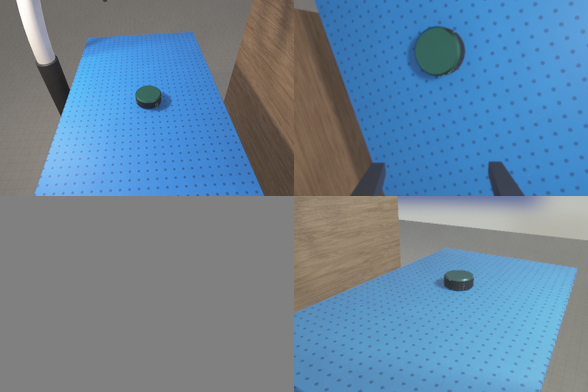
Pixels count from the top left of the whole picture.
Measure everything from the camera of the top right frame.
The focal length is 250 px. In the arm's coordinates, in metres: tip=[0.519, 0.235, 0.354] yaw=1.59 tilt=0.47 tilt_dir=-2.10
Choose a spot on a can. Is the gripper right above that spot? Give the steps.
Can: pixel (439, 50)
Going straight down, the gripper lands at: (508, 93)
Offset right in the image ≈ -0.108 m
Offset up in the image ≈ 0.071 m
Image right, in the arm's axes = (cos(yaw), sin(yaw)) = (cos(1.59), sin(1.59)) = (-0.019, 1.000)
Image up, in the arm's axes = (-sin(yaw), cos(yaw)) = (-1.000, -0.019)
Move = offset right * image right + offset up * image up = -0.108 * (-0.019, 1.000) + 0.071 * (-1.000, -0.019) = (-0.069, -0.109) m
New position = tip + move = (0.519, 0.235) + (-0.069, -0.109) = (0.450, 0.126) m
Length of the move = sqrt((-0.069)^2 + (-0.109)^2) = 0.129 m
Lined up (within 0.02 m)? 0.129 >= 0.02, so no
